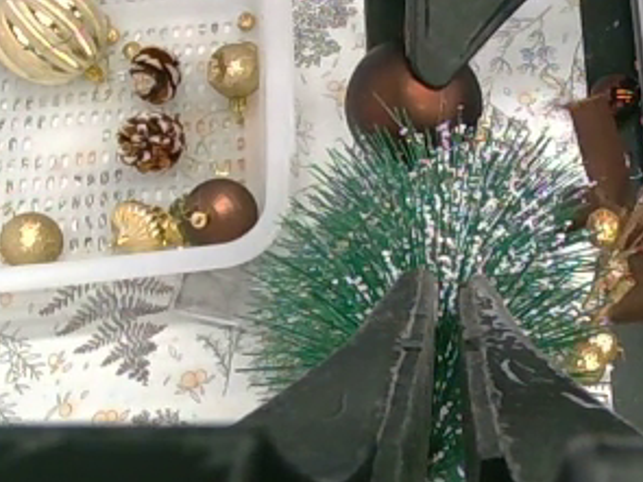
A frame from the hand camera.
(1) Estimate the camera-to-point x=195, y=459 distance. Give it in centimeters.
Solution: 4.2 centimeters or so.
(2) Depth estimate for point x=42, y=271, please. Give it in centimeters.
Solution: I'd say 49.3 centimeters.
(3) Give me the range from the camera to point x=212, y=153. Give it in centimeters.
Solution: It's about 61.5 centimeters away.
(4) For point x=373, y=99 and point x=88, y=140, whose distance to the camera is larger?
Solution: Point x=88, y=140, by depth.
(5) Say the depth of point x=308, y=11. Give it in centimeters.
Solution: The depth is 63.8 centimeters.
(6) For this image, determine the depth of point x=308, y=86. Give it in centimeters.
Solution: Roughly 61.9 centimeters from the viewpoint.
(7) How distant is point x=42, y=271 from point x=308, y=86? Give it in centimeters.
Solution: About 22.9 centimeters apart.
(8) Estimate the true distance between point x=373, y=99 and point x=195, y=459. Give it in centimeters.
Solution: Straight line: 24.4 centimeters.
